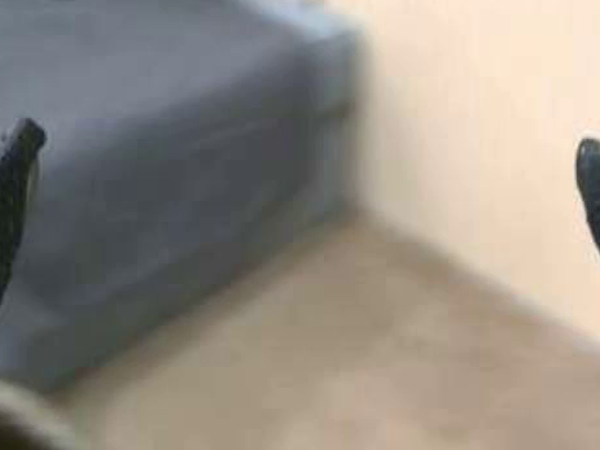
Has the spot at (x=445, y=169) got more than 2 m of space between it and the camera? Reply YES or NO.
NO
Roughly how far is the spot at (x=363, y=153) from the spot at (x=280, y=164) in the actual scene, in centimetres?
approximately 24.8 cm
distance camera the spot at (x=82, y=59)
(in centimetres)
approximately 100.8 cm
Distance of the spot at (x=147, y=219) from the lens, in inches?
approximately 34.6 in
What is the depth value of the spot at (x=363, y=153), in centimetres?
approximately 124.5 cm
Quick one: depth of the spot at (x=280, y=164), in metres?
approximately 1.053 m
